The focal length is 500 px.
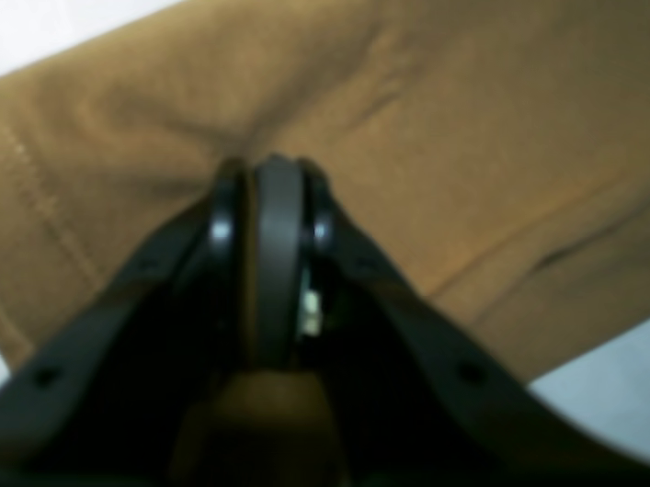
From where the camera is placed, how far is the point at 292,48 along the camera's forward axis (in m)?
0.127

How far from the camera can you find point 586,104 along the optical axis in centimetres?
16.0

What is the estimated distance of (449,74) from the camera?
0.477 feet

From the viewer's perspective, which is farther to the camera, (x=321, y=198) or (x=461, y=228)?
(x=461, y=228)

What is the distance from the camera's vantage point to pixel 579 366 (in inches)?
7.05

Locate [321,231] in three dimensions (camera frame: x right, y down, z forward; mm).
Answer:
(-1, -3, 99)

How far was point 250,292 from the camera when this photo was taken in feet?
0.327

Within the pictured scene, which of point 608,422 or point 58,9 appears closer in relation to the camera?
point 58,9

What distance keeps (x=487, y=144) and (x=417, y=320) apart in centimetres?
9.0

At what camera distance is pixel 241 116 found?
127 millimetres

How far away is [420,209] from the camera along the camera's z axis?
149mm

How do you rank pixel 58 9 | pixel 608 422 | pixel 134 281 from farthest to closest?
pixel 608 422
pixel 58 9
pixel 134 281

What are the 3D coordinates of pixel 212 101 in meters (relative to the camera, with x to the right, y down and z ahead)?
(-0.029, -0.036, 0.123)

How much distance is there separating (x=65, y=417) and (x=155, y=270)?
1.34 inches

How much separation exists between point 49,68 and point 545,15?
0.455 ft

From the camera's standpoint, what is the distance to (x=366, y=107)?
5.54 inches

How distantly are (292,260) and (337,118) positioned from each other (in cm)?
5.7

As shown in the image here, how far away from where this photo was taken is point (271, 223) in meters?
0.097

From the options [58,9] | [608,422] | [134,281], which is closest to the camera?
[134,281]

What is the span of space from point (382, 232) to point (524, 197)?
0.046 meters

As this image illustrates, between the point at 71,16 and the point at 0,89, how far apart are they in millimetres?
26

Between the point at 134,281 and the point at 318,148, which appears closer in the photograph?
the point at 134,281

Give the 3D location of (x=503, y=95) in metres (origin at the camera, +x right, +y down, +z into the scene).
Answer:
(0.052, -0.044, 0.152)
